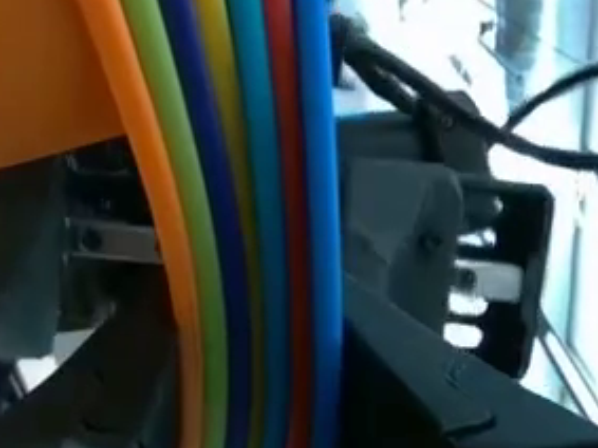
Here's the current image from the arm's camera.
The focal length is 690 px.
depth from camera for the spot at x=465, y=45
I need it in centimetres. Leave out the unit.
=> 431.2
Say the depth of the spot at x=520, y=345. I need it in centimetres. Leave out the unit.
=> 21.0
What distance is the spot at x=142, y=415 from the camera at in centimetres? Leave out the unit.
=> 6.1
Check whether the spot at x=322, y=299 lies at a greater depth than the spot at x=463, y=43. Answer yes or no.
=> no
